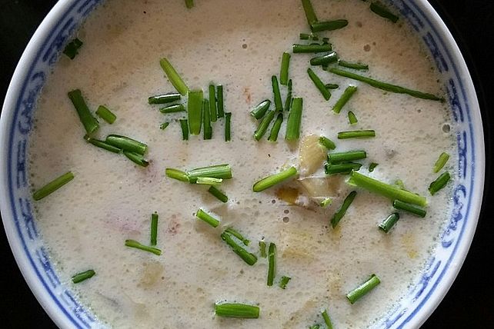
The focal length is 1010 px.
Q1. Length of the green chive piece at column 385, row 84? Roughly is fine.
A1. 4 centimetres

